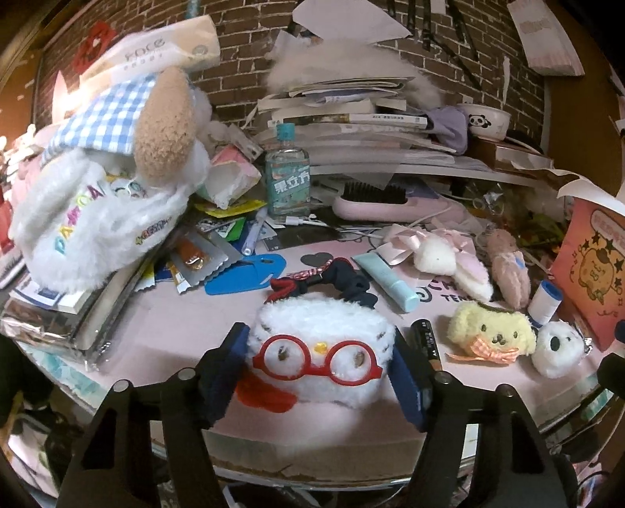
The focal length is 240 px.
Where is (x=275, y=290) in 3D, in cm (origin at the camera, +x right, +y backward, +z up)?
(-2.6, -17.2, -1.7)

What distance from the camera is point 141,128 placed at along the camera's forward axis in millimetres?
112

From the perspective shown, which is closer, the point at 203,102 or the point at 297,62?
the point at 203,102

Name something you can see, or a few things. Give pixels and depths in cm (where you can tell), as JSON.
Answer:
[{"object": "pink table mat", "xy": [188, 324], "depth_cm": 14.4}, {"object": "orange gingham bow", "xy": [490, 351], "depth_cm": 11.3}, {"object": "shaggy white plush", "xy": [98, 219]}, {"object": "black cylindrical battery", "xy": [425, 340], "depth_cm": 12.5}, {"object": "crinkled navy fabric scrunchie", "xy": [347, 281]}, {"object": "smooth pale-blue tube", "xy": [388, 281], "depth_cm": 17.4}]

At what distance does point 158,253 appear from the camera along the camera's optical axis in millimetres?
192

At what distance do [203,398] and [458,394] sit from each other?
0.281ft

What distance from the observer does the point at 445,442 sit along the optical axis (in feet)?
0.14

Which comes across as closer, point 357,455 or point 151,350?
point 357,455

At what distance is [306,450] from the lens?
87mm

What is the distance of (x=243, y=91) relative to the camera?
521mm

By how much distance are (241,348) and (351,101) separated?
1.214ft

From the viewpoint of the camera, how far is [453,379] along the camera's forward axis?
0.230 feet

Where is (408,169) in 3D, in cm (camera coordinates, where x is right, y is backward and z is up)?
(13.3, -29.4, 13.5)

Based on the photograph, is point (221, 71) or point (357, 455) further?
point (221, 71)

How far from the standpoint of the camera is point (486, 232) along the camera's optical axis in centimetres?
27.7

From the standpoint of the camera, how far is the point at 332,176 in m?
0.34

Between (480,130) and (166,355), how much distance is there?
52.4 centimetres

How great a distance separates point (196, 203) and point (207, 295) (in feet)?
0.47
